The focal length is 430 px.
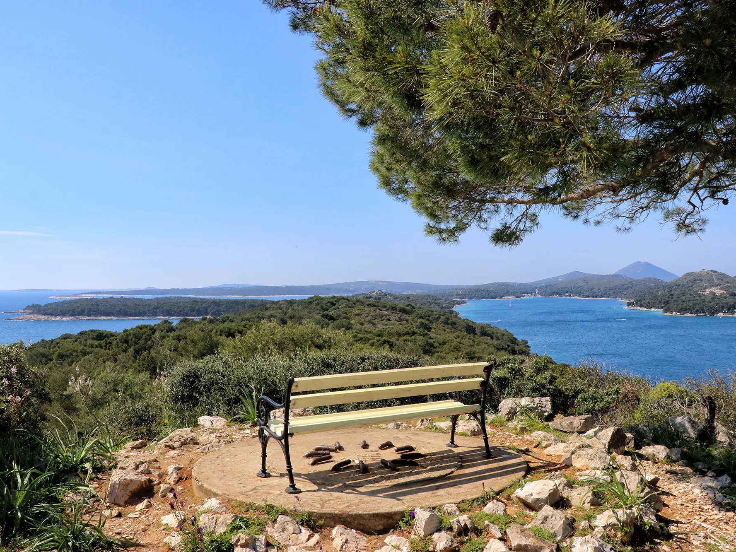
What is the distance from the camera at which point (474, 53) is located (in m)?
2.57

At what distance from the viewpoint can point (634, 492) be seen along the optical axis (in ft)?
8.92

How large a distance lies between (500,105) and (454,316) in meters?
33.7

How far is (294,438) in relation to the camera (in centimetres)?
431

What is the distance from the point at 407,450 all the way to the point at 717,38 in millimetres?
3579

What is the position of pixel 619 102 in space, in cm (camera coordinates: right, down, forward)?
(173, -119, 293)

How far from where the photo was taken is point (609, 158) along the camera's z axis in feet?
9.05

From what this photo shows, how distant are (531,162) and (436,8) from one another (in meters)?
1.90

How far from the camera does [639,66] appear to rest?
3.23 m

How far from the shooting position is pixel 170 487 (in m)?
3.38

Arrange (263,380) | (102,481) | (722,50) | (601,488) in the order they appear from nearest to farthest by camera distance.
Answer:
(722,50), (601,488), (102,481), (263,380)

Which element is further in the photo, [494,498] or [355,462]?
[355,462]

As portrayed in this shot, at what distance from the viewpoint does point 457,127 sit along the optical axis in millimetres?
3444

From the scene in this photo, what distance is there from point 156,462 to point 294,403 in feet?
5.86

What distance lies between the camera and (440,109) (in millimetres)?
2818

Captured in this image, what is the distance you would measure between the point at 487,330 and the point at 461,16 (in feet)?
104

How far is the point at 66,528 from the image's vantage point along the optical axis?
8.60 feet

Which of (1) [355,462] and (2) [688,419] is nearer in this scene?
(1) [355,462]

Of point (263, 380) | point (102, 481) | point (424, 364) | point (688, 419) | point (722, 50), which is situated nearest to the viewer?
point (722, 50)

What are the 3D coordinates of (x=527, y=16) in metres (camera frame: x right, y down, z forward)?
(0.99, -1.61, 2.66)

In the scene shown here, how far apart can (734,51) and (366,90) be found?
2.51 meters

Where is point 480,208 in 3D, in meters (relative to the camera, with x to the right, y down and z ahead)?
(1.46, -0.87, 5.58)

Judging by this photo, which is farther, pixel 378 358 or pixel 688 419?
pixel 378 358
